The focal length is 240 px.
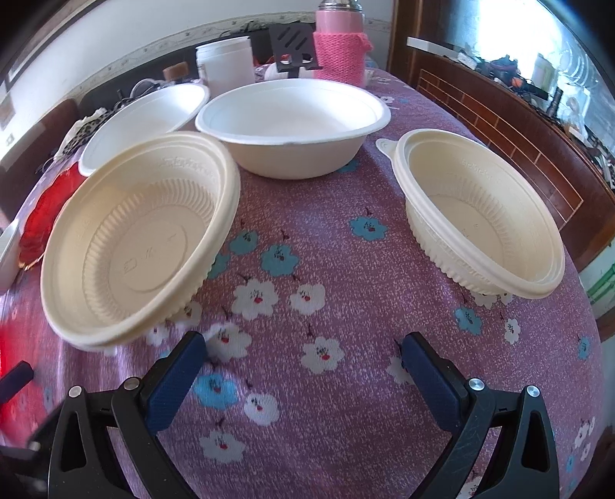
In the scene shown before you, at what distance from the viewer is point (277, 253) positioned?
13.7cm

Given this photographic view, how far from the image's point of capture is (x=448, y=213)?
0.150m

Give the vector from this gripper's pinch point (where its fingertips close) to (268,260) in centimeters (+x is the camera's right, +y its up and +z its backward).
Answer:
(-2.1, 3.9, -0.6)

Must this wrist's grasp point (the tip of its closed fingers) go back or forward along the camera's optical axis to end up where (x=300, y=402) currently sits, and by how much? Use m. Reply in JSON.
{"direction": "back", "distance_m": 0.034}

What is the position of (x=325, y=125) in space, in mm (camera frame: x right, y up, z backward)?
(21, 135, -200)

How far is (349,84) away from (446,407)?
0.370 metres

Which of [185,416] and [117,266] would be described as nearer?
[185,416]

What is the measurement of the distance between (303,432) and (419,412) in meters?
0.057

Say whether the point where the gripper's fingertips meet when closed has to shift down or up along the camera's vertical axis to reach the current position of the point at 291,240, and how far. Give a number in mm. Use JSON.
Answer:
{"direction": "up", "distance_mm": 51}

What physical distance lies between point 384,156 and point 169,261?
0.650ft

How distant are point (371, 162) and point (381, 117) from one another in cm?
5.7

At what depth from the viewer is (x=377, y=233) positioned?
0.146 meters

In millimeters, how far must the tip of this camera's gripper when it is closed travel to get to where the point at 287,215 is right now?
74

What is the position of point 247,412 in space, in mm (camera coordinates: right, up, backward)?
(-26, -69, -92)

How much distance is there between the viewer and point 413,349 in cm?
9.1

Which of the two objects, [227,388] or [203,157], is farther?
[203,157]

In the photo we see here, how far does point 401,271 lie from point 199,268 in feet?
0.357

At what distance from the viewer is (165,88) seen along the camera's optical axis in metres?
0.182

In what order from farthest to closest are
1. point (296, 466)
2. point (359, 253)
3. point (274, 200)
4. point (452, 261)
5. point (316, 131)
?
1. point (316, 131)
2. point (274, 200)
3. point (359, 253)
4. point (452, 261)
5. point (296, 466)

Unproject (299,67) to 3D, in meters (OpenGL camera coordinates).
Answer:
(-0.005, 0.255, -0.226)

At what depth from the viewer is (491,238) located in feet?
0.464

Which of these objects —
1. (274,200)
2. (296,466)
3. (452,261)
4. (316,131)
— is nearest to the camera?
(296,466)

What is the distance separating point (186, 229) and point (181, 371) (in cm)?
9.1

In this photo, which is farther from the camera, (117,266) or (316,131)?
(316,131)

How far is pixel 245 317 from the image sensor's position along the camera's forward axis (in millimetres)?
117

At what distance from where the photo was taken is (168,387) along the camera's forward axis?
0.067 meters

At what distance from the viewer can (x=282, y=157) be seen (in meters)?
0.130
